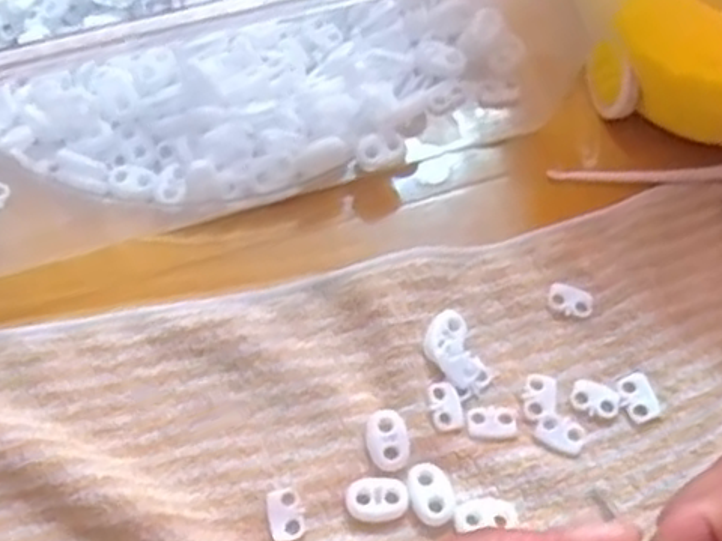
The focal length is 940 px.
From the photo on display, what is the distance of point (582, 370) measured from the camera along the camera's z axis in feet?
1.21

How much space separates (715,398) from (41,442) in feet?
0.83

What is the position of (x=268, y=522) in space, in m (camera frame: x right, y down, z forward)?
(-0.033, 0.089, 0.334)

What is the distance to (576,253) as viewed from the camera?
0.39 metres

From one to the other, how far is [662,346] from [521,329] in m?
0.06

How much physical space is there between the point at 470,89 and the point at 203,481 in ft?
0.66

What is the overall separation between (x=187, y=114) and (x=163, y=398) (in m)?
0.12

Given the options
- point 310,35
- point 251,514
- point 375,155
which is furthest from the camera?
point 310,35

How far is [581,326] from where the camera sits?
379 millimetres

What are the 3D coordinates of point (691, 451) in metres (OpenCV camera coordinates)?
(0.123, 0.068, 0.349)

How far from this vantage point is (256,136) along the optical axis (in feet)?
1.29

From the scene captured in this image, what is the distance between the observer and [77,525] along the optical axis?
32.8 cm

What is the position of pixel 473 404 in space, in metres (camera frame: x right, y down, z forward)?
(0.043, 0.051, 0.359)

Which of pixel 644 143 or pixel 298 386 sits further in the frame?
pixel 644 143

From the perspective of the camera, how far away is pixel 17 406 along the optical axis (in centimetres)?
34.9

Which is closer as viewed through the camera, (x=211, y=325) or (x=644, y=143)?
(x=211, y=325)

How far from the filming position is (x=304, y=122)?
395mm

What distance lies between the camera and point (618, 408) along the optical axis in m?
0.36

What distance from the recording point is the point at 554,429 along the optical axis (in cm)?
35.1

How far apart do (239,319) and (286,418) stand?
4.4 cm

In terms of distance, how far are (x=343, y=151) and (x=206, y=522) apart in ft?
0.52

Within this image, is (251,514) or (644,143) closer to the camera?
(251,514)

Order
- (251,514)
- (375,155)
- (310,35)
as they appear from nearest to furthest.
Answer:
(251,514) < (375,155) < (310,35)
